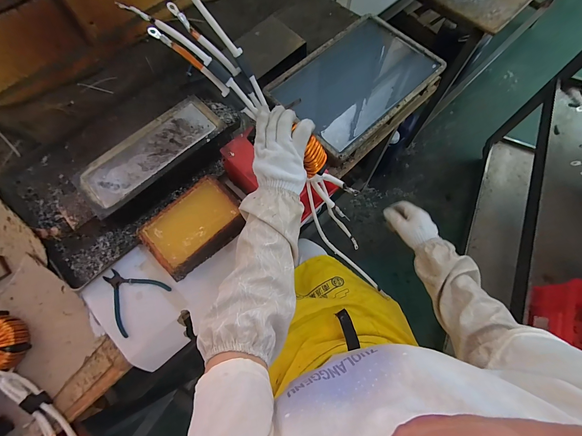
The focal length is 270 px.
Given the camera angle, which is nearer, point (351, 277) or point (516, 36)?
point (351, 277)

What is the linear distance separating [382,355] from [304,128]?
0.322 meters

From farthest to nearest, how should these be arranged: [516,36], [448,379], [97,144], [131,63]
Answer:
[516,36], [131,63], [97,144], [448,379]

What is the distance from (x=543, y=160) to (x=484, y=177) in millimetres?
408

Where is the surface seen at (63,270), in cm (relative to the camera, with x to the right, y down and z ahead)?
(-50.6, 11.6, 61.3)

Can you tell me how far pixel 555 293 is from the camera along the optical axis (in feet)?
2.258

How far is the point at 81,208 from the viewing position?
0.591m

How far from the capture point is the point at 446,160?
1536 millimetres

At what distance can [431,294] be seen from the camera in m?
0.485

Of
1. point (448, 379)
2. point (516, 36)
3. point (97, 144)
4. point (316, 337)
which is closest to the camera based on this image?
point (448, 379)

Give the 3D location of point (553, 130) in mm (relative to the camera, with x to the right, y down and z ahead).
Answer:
(1007, -334, 989)

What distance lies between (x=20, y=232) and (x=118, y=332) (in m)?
0.332

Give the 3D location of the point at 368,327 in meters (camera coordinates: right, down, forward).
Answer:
(0.158, 0.222, 0.541)

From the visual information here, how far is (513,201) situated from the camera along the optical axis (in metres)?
1.344

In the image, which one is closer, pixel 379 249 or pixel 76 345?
pixel 76 345

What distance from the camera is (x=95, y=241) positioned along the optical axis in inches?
25.27

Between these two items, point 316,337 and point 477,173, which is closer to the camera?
point 316,337

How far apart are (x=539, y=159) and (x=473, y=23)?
0.560 metres

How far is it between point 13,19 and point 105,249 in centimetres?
64.0

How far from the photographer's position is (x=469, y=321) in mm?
414

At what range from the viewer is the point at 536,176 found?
3.113 feet

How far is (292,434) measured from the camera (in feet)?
0.751

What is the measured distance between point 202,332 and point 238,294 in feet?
0.187
